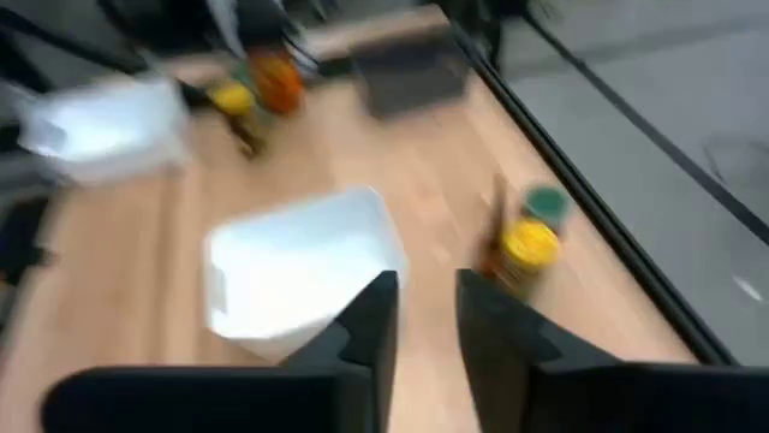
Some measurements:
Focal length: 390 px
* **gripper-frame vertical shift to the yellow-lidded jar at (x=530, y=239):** Down by 0.09 m.
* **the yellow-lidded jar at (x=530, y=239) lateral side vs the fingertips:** Right.
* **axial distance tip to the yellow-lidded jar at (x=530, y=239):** 0.23 m.
